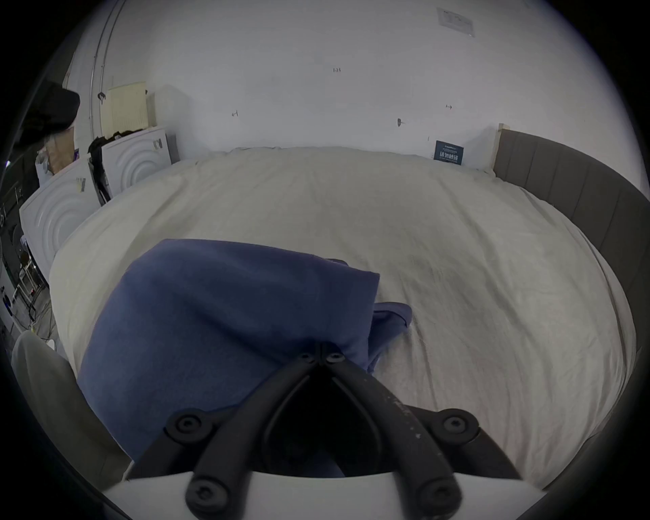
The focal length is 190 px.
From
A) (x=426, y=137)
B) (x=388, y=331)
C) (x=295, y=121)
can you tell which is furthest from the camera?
(x=295, y=121)

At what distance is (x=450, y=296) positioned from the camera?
0.150 m

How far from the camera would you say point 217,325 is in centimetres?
10.6

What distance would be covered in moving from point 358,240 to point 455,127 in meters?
1.089

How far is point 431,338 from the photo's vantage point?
123 millimetres

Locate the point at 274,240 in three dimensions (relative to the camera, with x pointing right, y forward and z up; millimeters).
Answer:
(-57, 210, 23)

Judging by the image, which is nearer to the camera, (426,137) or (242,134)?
(426,137)

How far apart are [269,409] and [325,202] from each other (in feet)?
0.897

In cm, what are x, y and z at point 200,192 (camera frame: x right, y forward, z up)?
(-27.3, 34.7, 14.8)

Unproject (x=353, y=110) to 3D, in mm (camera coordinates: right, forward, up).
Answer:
(149, 802, 788)

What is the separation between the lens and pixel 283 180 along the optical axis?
14.72 inches

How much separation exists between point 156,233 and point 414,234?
1.247 feet

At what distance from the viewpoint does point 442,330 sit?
12.6 centimetres

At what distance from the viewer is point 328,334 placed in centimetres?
9.9

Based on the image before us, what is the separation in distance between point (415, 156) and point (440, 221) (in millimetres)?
778

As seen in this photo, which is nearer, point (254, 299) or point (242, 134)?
point (254, 299)

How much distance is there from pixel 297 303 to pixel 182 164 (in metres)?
1.152

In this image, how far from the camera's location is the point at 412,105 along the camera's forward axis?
2.343ft

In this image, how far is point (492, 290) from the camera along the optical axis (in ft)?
0.491

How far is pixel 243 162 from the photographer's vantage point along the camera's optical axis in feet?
1.863

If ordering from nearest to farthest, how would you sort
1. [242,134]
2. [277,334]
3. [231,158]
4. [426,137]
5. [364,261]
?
[277,334] → [364,261] → [231,158] → [426,137] → [242,134]

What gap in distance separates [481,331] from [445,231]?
151mm

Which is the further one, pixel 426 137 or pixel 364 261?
pixel 426 137
